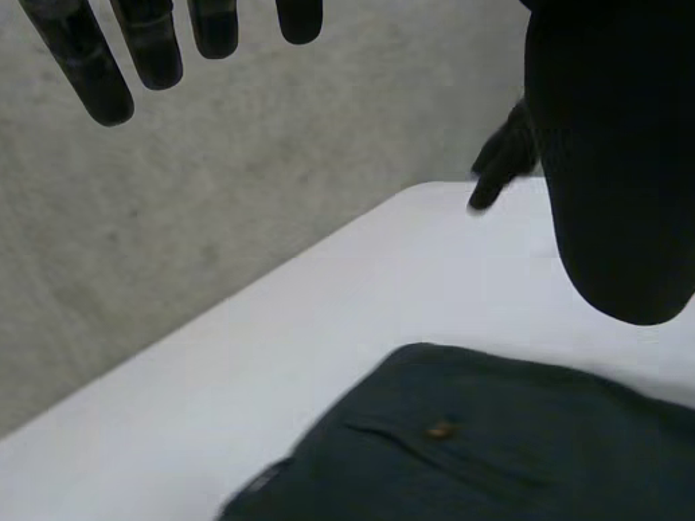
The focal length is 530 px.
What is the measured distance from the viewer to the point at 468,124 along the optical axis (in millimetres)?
1117

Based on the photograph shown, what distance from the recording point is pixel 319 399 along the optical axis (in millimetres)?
466

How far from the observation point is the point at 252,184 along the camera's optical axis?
77.4cm

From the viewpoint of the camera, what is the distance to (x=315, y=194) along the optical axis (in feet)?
2.807

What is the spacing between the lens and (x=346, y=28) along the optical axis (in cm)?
86.5

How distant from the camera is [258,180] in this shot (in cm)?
78.0

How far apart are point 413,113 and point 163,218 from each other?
531mm

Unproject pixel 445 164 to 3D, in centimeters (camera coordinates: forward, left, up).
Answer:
(107.8, -19.8, 19.6)

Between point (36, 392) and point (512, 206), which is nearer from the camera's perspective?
point (36, 392)

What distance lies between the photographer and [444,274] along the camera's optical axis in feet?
2.033

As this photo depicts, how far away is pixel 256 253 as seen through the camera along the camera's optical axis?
0.789 metres

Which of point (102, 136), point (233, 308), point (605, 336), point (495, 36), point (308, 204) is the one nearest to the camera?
point (605, 336)

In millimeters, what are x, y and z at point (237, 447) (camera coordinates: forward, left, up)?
(440, 92, -156)

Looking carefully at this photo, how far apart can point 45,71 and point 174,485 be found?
0.471 m

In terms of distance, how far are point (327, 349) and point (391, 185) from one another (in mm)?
503

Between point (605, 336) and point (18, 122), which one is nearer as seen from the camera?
point (605, 336)

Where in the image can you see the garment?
(531, 465)
